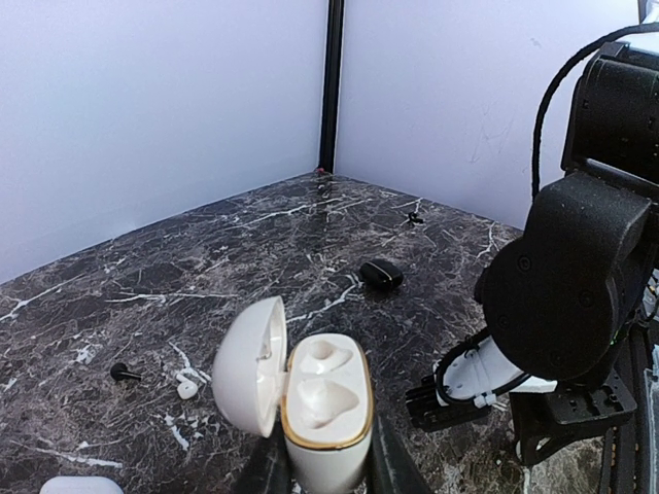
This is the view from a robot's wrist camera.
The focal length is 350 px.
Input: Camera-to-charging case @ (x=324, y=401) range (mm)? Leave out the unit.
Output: 84
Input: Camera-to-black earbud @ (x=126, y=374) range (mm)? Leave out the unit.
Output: 273
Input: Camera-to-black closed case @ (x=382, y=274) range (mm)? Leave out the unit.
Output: 432
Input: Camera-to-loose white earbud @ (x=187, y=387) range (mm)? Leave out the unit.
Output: 276
